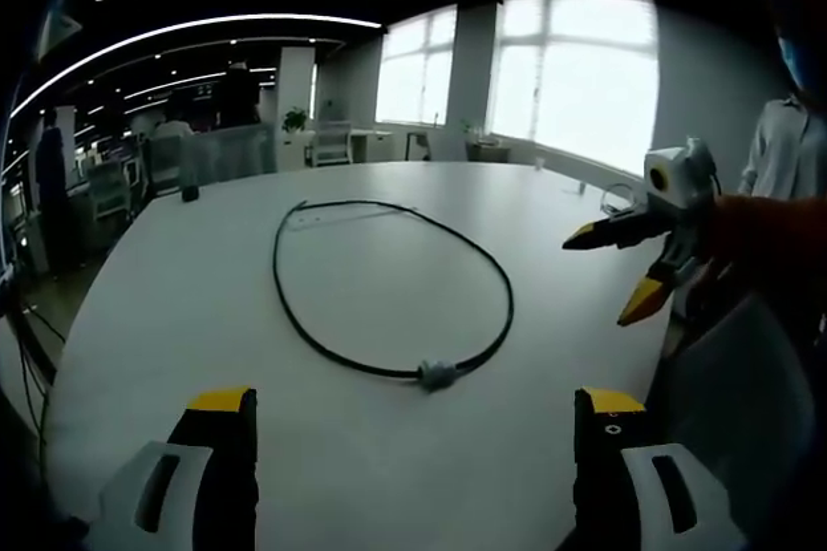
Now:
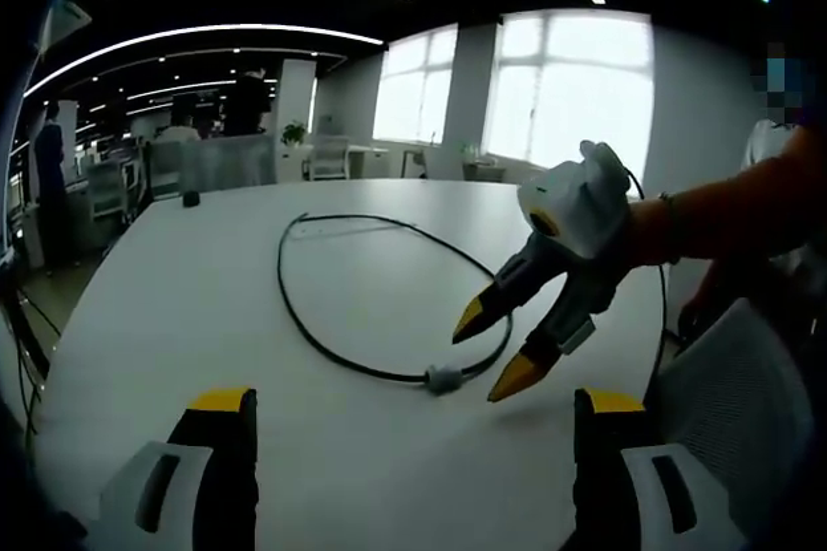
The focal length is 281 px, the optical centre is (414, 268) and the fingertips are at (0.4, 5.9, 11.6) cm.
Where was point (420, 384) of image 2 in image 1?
[413, 380]
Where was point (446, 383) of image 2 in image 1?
[440, 378]
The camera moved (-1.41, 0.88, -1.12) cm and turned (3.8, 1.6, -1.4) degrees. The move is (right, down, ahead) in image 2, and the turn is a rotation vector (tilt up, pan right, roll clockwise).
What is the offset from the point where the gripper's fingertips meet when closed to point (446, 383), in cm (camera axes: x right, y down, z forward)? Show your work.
Match in image 1: (440, 378)
Lens distortion: small
With the camera's turn undone = (440, 378) rotated by (-3.8, -1.6, 1.4) degrees = (430, 400)
Shift in y = 400 - 383 = 17 px
Pixels from centre = 400 - 268 = 132 px
Depth = (focal length * move down - pixels from centre * move ahead) / shift = (281 * 0.88 - 132 * (-1.12)) / 17 = (247.28 - (-147.84)) / 17 = 395.12 / 17 = 23.2 cm
Right of the camera ≈ 2.9 cm
Down from the camera ≈ 10.1 cm
Offset = (right, down, depth) - fingertips = (2.9, 10.1, 23.2) - (0.4, 5.9, 11.6) = (2.5, 4.2, 11.6) cm
Between the fingers? no
